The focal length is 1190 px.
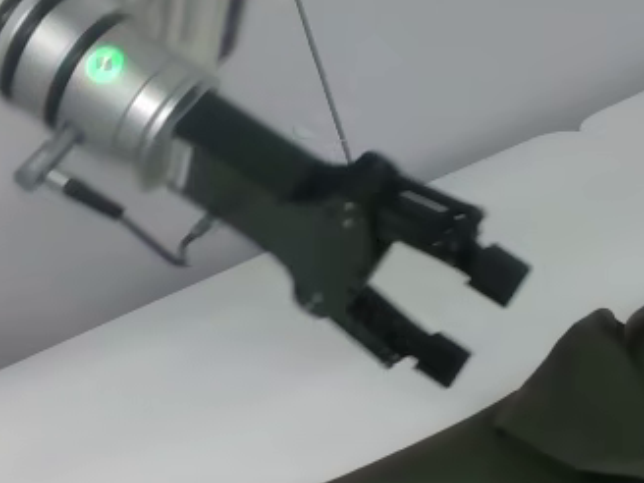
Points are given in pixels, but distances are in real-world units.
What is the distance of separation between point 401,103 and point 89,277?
26.2 cm

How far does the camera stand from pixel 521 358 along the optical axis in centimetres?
59.4

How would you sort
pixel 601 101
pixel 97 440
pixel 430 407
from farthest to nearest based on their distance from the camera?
pixel 601 101
pixel 97 440
pixel 430 407

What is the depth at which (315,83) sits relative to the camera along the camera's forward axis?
85.4cm

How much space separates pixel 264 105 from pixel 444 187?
0.142 meters

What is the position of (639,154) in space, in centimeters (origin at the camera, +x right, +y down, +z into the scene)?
(20.8, -5.8, 78.7)

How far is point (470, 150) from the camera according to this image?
35.64 inches

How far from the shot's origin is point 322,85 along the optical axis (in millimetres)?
855

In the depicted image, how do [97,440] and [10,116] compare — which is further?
[10,116]

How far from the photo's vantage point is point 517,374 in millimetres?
582

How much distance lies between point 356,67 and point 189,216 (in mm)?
163

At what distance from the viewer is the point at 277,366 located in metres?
0.677

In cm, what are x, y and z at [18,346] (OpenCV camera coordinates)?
(-22.0, 7.6, 86.2)

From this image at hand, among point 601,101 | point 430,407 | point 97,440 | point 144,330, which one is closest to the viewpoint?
point 430,407

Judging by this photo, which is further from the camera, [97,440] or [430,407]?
[97,440]

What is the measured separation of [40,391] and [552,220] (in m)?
0.341

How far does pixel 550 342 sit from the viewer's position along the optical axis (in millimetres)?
600

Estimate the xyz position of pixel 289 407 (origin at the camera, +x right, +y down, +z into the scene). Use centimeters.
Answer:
(-1.7, 8.8, 62.8)

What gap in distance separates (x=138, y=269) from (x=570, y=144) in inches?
12.73

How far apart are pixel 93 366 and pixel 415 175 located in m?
0.286

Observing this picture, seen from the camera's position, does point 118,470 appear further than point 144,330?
No

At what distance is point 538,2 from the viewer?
0.880 m

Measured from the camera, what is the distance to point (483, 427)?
1.715 ft
